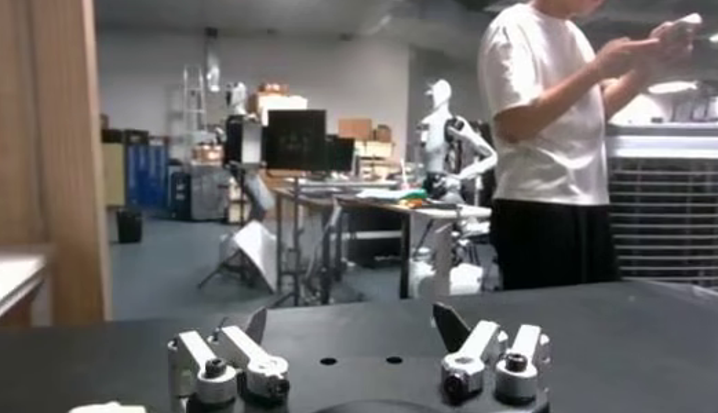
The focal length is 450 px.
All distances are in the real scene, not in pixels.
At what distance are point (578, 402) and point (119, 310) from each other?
9.854 feet

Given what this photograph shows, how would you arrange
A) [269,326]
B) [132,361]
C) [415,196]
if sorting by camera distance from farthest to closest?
[415,196]
[269,326]
[132,361]

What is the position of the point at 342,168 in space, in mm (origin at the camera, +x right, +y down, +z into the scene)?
(-162, -355, 4260)

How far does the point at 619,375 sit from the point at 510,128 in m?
0.75

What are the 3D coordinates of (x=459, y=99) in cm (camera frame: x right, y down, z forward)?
(182.7, -195.0, 839.2)

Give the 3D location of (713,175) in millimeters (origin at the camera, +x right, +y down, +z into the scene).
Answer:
(1071, -94, 1420)

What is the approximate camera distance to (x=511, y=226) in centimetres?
117.7

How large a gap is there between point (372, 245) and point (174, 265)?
1832 mm

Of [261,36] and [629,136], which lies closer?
[629,136]

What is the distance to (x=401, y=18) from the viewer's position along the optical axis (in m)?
8.12

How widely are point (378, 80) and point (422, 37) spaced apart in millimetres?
1104

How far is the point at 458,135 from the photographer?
113.69 inches

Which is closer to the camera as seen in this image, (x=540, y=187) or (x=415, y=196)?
(x=540, y=187)

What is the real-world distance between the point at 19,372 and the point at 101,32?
330.75 inches

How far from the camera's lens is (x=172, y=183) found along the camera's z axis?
6754 mm

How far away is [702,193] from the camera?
1.41 metres

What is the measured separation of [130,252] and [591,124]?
14.074 feet

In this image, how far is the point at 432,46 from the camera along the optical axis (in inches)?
324.98

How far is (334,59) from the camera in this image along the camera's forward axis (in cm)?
801.5

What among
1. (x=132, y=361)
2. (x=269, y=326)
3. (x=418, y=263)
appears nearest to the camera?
(x=132, y=361)

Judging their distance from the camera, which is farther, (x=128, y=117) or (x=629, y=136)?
(x=128, y=117)

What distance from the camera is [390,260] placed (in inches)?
170.46

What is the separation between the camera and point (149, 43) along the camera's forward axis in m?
7.41
